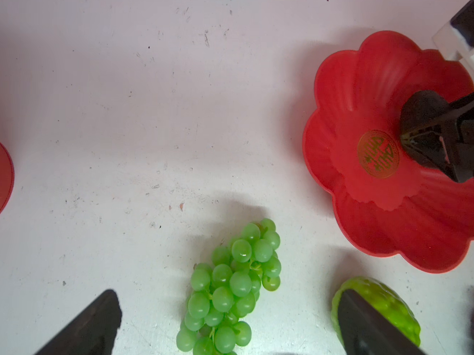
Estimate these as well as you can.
fingertip-to-fruit bowl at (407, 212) lateral offset ... 0.23 m right
fingertip-to-bumpy green ball lateral offset ... 0.15 m right
the fruit bowl depth from viewpoint ... 0.30 m
